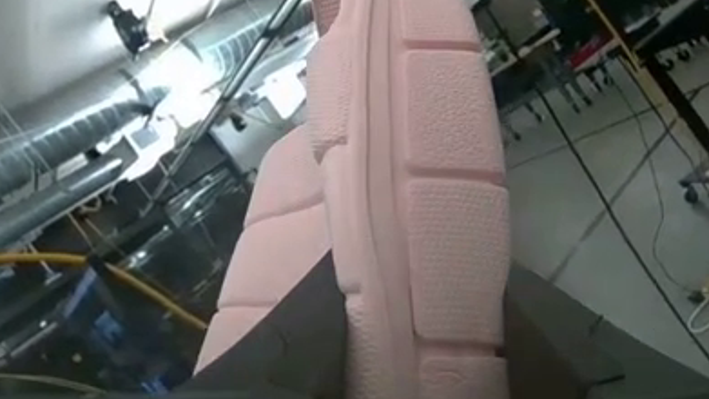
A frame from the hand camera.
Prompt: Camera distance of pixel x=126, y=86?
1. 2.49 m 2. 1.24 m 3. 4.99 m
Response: 3

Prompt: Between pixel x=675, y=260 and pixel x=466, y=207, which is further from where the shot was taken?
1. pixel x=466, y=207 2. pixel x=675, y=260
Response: 2

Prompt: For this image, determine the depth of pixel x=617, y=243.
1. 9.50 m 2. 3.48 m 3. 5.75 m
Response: 2

